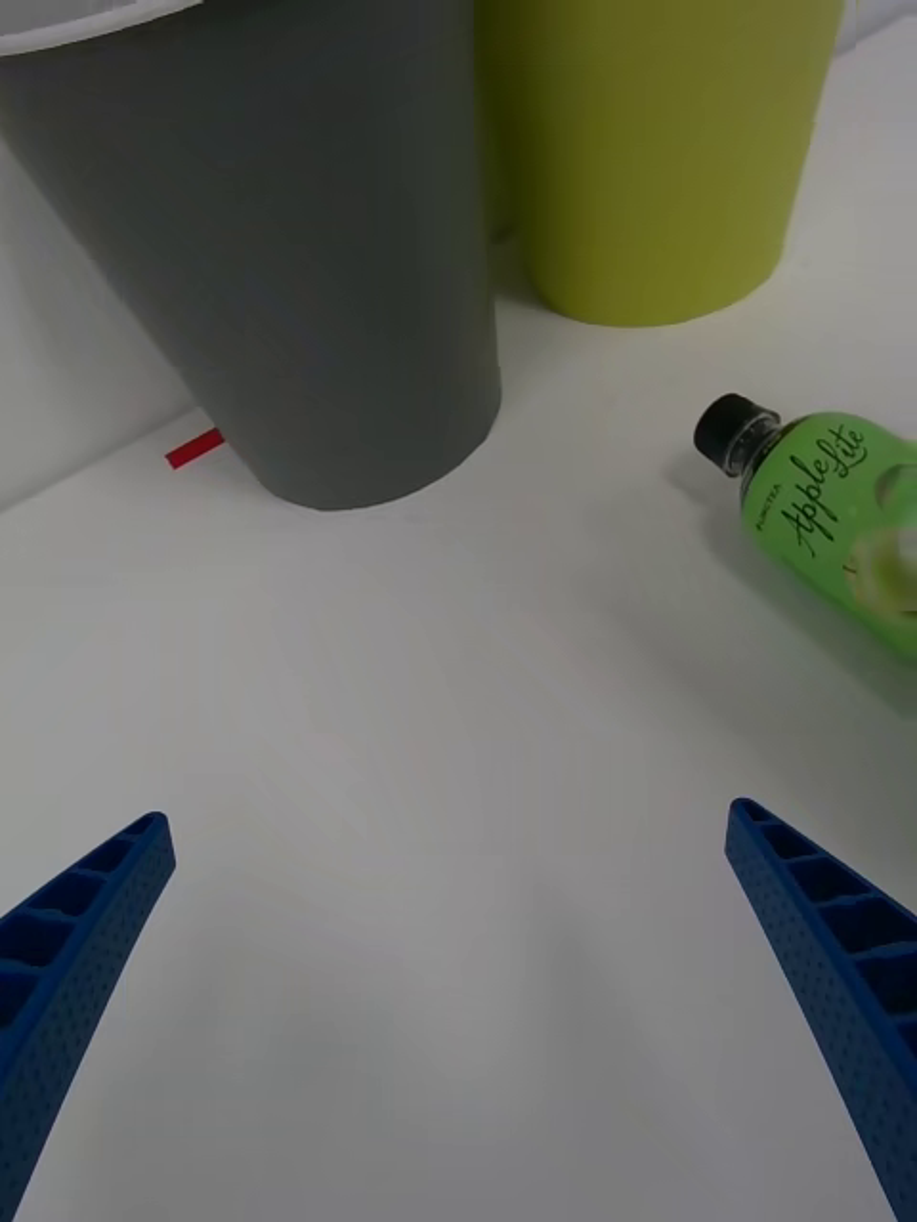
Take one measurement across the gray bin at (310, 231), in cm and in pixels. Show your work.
Real span: about 16.4 cm
Opposite edges: (101, 267), (484, 238)
Span in pixels = sqrt((484 - 101)^2 + (267 - 238)^2) = 384 px
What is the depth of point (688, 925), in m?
0.252
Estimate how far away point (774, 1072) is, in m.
0.224
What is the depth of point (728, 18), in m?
0.302
